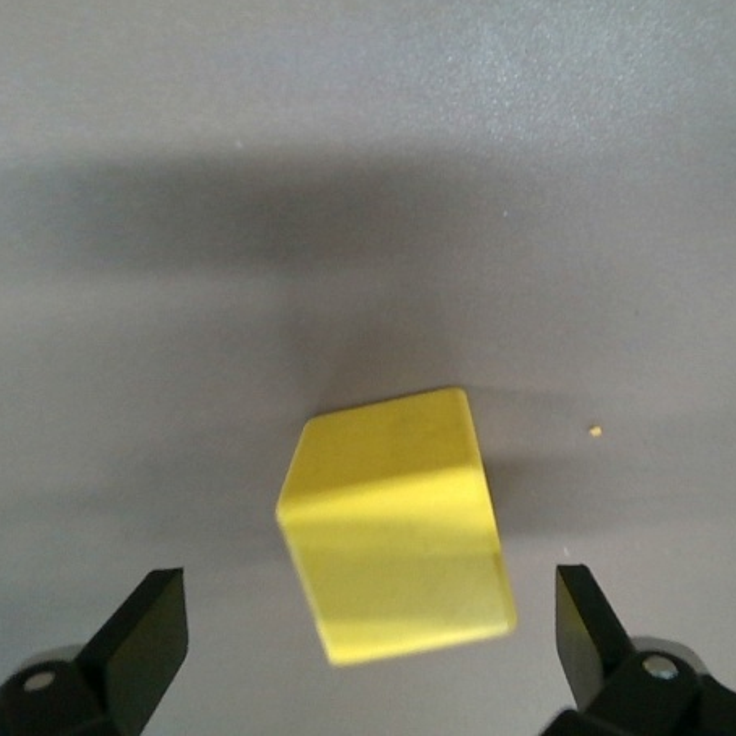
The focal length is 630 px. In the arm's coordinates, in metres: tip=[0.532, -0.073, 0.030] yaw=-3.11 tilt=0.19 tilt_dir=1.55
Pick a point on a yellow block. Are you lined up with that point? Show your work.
Yellow block: pixel (401, 526)
Where the gripper would land: (371, 577)
Error right in the image ≈ 0.009 m
Error up in the image ≈ 0.022 m
Image right, in the arm's axes = (cos(yaw), sin(yaw)) = (cos(-3.11), sin(-3.11)) = (-1.000, -0.032)
Image up, in the arm's axes = (-sin(yaw), cos(yaw)) = (0.032, -1.000)
Move = error right × image right + error up × image up = 0.009 × (-1.000, -0.032) + 0.022 × (0.032, -1.000) = (-0.008, -0.022) m
Goal = tip + move = (0.532, -0.073) + (-0.008, -0.022) = (0.524, -0.095) m
Distance to move = √((-0.008)² + (-0.022)²) = 0.023 m
Lined up (within 0.02 m)? 0.023 ≥ 0.02, so no
